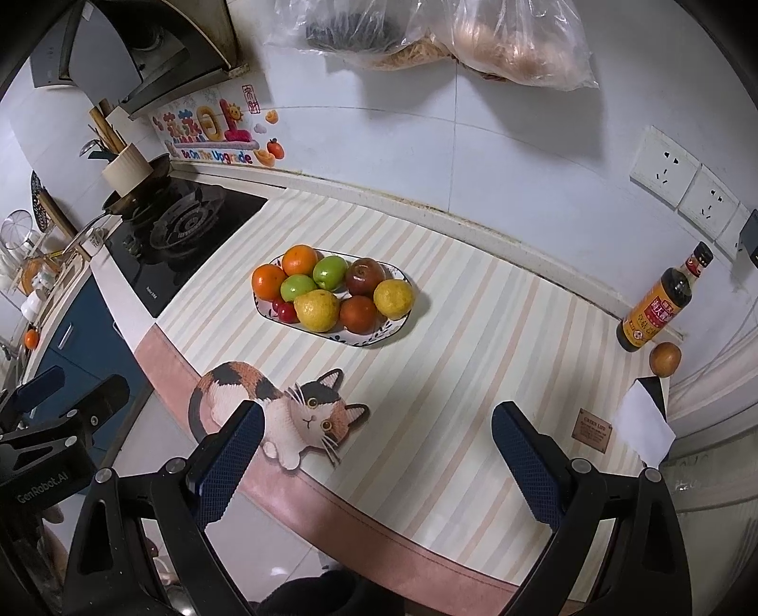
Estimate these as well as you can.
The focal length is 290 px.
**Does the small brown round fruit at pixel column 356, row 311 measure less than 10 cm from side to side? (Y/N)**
Y.

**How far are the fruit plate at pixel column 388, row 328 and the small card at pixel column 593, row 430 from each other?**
36.1 cm.

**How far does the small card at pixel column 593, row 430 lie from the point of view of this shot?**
33.0 cm.

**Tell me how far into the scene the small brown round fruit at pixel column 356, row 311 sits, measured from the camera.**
40.3 cm.

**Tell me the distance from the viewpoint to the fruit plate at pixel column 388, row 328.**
43.4 cm.

